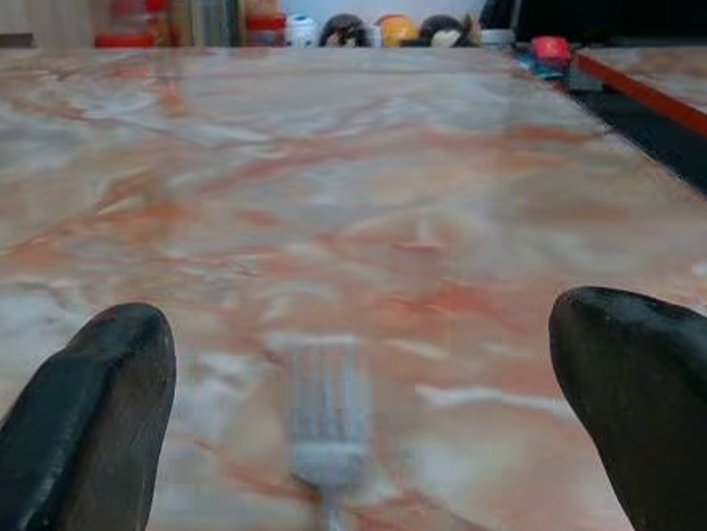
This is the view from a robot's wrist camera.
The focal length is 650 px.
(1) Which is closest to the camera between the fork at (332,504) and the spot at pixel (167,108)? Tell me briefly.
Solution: Closer: the fork at (332,504)
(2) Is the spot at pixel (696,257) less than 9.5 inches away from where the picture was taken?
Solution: No.
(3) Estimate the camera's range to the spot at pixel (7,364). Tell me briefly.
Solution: I'd estimate 9.4 inches.
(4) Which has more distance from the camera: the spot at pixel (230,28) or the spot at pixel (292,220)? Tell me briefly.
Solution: The spot at pixel (230,28) is more distant.
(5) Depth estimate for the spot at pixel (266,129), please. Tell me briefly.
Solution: I'd say 20.5 inches.
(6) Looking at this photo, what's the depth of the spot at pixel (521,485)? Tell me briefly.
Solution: The spot at pixel (521,485) sits about 7.8 inches away.
